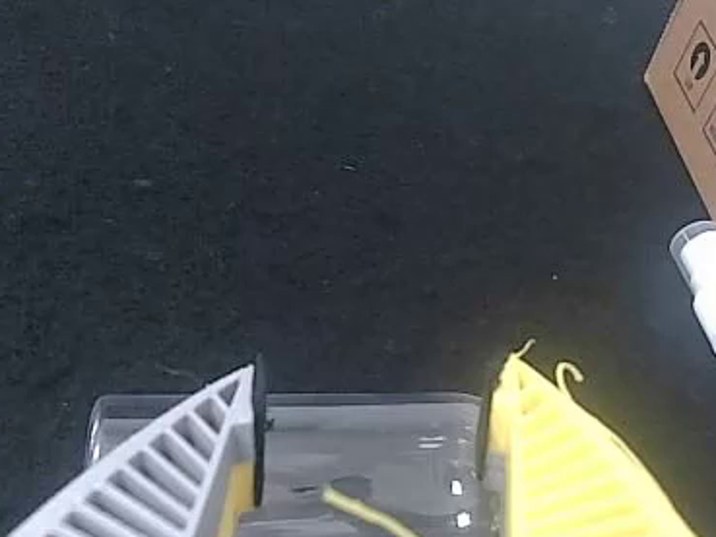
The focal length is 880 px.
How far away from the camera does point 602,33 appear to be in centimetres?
40.3

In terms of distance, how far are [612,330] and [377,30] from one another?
0.178 m

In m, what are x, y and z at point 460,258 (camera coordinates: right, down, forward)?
(0.034, -0.003, 0.290)

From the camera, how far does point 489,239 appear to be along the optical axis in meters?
0.298

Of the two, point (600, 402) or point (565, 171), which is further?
point (565, 171)

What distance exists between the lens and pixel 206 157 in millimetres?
310

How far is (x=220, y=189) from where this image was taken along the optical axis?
30.0cm

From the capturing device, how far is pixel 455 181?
12.48 inches

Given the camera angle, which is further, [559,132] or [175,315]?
[559,132]

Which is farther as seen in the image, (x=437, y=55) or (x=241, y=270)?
(x=437, y=55)

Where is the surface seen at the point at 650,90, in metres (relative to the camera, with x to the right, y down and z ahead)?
(0.125, -0.076, 0.376)

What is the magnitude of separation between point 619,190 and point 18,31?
24.3cm

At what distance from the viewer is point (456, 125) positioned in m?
0.341

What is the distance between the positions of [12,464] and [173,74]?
176 mm

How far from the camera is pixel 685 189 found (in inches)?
13.11

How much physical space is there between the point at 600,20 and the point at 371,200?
0.178 metres

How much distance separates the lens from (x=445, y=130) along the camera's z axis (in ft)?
1.107

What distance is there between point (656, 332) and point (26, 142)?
0.221m

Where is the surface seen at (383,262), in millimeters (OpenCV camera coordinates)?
(8, -2, 284)

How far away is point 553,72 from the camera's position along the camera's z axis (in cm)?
37.6
